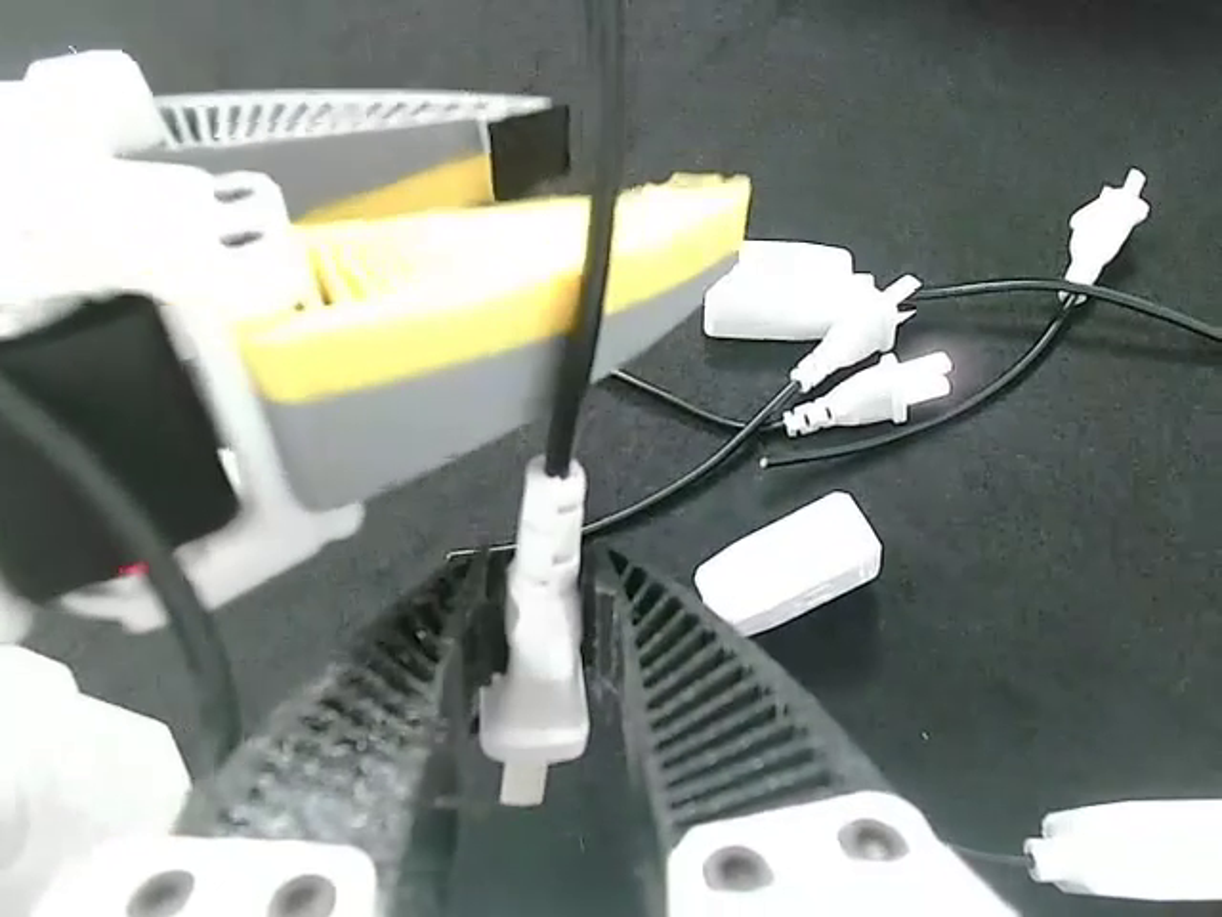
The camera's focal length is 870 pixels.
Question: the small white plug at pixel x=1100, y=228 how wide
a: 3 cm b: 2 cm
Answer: b

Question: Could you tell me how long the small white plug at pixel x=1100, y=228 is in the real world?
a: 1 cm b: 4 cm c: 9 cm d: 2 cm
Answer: b

